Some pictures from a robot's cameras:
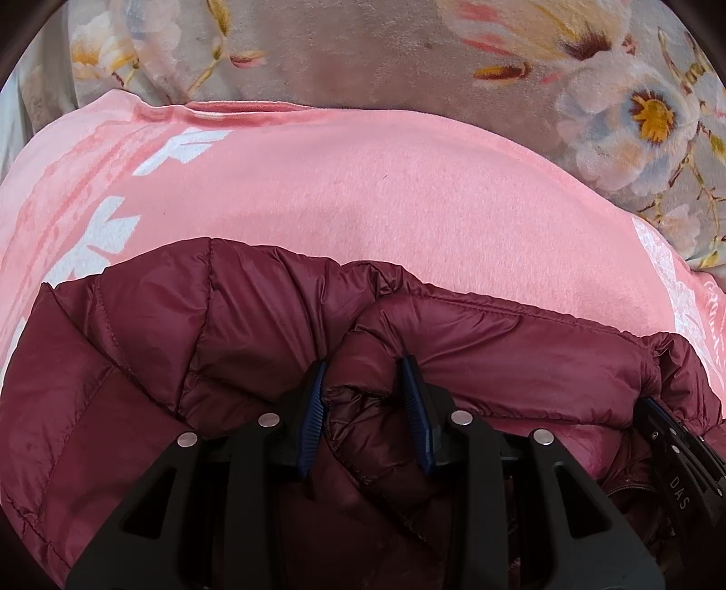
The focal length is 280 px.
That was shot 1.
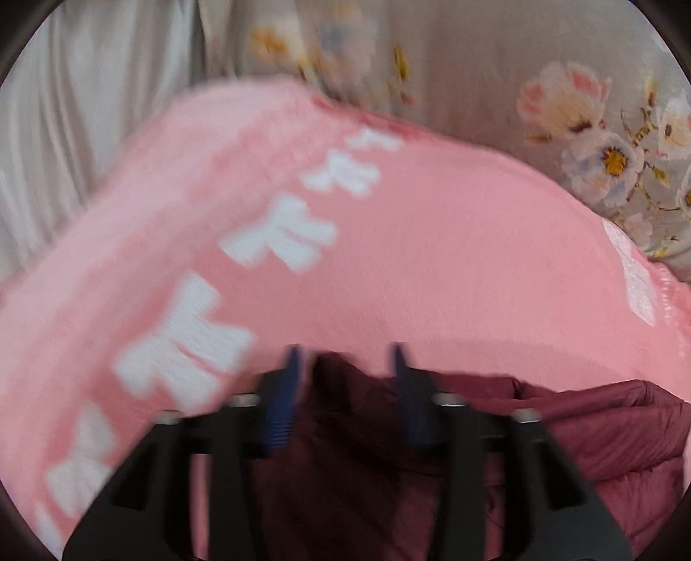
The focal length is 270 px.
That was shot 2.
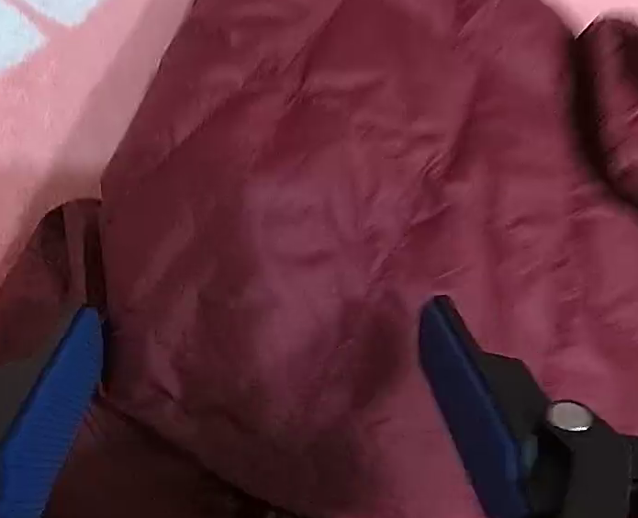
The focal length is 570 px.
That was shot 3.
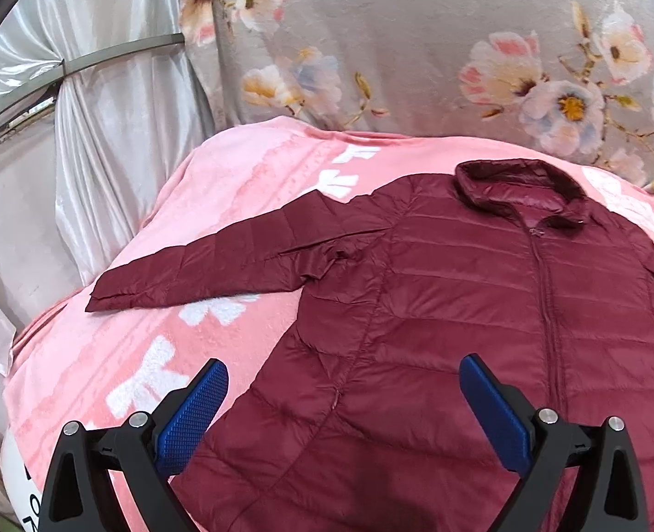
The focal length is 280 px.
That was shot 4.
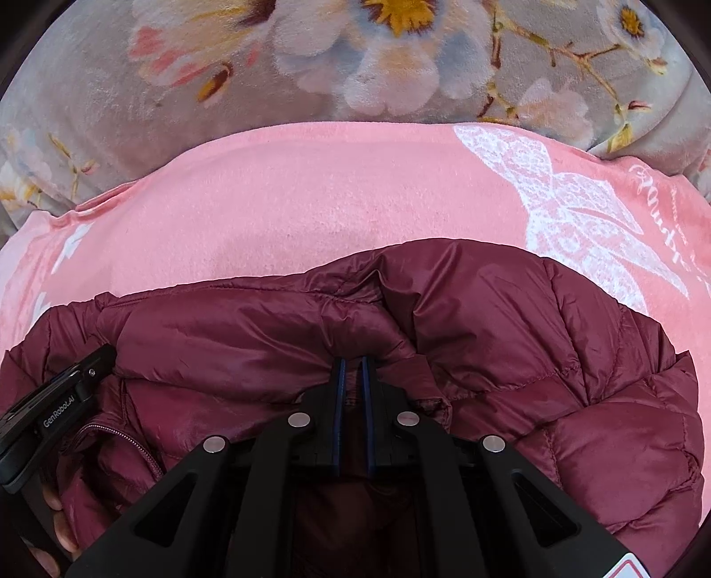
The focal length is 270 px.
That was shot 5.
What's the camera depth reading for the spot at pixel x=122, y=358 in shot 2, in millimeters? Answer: Around 148 millimetres.
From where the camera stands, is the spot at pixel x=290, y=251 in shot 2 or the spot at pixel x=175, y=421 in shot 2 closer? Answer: The spot at pixel x=175, y=421 in shot 2.
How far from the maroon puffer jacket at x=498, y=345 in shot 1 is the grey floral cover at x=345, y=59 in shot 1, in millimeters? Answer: Around 268 millimetres.
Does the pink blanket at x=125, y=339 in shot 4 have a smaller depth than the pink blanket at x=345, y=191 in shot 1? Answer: No.
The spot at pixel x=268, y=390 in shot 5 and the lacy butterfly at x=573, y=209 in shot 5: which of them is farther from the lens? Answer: The lacy butterfly at x=573, y=209 in shot 5.
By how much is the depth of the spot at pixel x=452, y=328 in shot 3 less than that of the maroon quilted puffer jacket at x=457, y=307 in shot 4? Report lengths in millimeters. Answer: 124 millimetres.
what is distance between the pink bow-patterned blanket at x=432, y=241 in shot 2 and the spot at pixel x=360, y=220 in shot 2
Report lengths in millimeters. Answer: Around 83 millimetres.
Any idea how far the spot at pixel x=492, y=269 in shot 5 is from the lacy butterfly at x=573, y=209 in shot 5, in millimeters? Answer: Around 82 millimetres.
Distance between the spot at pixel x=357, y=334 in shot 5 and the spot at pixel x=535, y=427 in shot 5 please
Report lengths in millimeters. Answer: Around 75 millimetres.
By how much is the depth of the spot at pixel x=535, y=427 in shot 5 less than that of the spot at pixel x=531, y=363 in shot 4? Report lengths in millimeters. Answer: 95 millimetres.
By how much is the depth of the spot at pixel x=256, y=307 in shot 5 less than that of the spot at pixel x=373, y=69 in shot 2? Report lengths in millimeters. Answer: 282 millimetres.
